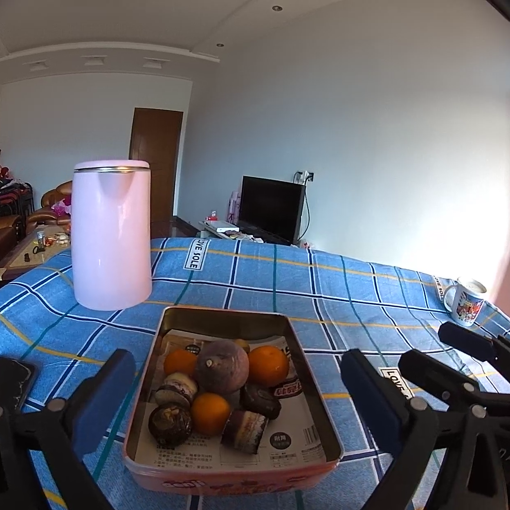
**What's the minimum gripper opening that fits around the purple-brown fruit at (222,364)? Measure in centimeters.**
5 cm.

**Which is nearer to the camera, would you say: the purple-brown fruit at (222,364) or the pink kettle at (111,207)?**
The purple-brown fruit.

